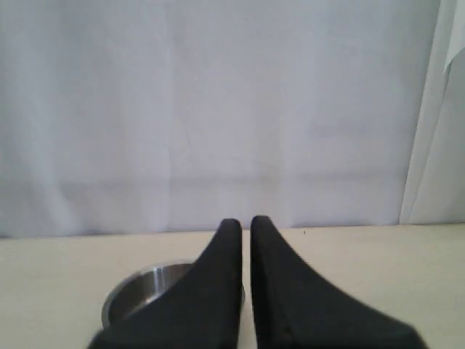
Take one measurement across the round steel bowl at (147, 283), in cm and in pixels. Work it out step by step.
True size ≈ 14.1 cm
Edges: (102, 312), (187, 261)
Size in the image = √((187 - 102)² + (312 - 261)²) = 99 px
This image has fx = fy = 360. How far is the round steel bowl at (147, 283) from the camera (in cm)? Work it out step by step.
Distance from the camera = focal length · true size / size in the image = 360 · 14.1 / 99 = 51.3 cm
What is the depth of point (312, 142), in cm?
69.0
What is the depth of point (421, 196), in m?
0.714
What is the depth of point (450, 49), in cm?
61.5
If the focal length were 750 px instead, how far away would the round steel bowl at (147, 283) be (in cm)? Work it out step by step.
Distance from the camera = focal length · true size / size in the image = 750 · 14.1 / 99 = 106.8 cm
